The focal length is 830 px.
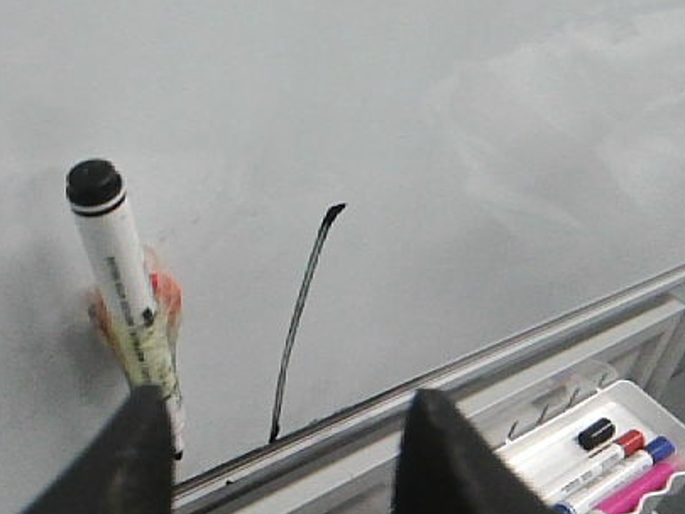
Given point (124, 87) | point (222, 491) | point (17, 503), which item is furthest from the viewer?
point (222, 491)

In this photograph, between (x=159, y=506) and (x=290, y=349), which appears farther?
(x=290, y=349)

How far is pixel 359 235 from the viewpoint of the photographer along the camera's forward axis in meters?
0.335

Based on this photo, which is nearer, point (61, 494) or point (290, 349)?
point (61, 494)

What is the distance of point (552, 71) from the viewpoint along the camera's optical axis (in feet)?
1.181

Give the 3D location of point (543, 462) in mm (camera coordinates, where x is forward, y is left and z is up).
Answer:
(630, -145, -149)

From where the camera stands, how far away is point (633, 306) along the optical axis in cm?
64.4

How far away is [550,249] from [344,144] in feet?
0.673

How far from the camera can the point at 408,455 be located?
4.18 inches

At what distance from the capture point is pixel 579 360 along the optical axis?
59.2 centimetres

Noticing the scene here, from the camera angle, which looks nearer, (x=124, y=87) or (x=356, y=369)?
(x=124, y=87)

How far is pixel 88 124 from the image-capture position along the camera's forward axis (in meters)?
0.221

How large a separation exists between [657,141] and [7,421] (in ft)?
1.219

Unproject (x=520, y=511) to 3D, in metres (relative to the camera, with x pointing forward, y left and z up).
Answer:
(0.085, -0.017, -0.025)

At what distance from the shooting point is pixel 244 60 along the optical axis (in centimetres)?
24.3

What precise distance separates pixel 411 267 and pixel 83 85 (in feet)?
0.647

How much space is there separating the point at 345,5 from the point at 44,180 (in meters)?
0.106

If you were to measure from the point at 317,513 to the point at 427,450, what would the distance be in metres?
0.366

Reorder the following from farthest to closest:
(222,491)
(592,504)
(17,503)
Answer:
(592,504) > (222,491) > (17,503)

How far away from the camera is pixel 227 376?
12.99 inches

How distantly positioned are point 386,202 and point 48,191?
0.481 ft

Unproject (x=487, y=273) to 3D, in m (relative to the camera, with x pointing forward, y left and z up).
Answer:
(0.429, -0.073, -0.008)

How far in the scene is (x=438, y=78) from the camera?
30.9 centimetres
